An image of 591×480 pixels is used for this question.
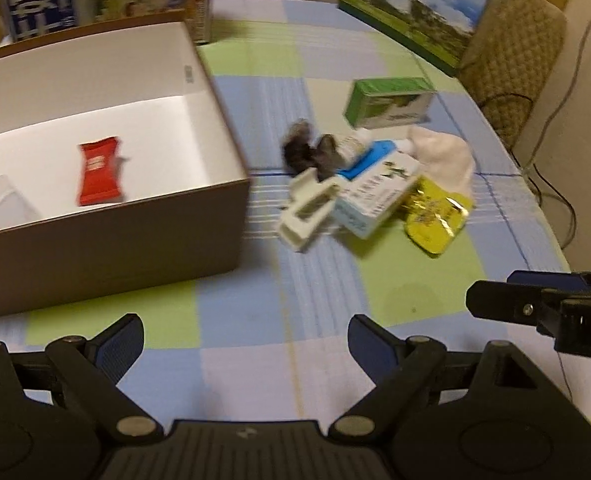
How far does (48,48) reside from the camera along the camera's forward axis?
0.917 ft

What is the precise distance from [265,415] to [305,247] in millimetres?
153

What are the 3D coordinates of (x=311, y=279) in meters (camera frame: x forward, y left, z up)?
(0.323, -0.015, -0.034)

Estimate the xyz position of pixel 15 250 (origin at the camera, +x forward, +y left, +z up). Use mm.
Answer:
(180, 169, -8)

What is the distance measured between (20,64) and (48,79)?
0.039 meters

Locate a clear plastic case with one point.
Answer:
(1, 210)

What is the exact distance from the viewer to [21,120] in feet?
1.090

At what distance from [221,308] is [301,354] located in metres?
0.074

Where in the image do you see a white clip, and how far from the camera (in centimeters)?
(308, 215), 33.4 centimeters

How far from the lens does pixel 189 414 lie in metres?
0.241

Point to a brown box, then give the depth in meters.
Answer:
[66, 252], 0.203 meters

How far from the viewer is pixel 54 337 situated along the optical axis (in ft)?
0.802

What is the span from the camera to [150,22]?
0.314m

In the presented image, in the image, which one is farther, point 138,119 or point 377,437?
point 138,119

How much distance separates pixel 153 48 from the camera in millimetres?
340

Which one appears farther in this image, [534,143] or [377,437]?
[534,143]

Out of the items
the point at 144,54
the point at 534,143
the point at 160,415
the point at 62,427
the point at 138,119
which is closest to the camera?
the point at 62,427

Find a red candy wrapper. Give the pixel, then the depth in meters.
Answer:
[99, 172], 0.309 meters

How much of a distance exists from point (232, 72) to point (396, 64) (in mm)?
278

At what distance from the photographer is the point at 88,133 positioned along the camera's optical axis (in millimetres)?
357

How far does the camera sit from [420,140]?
393 millimetres
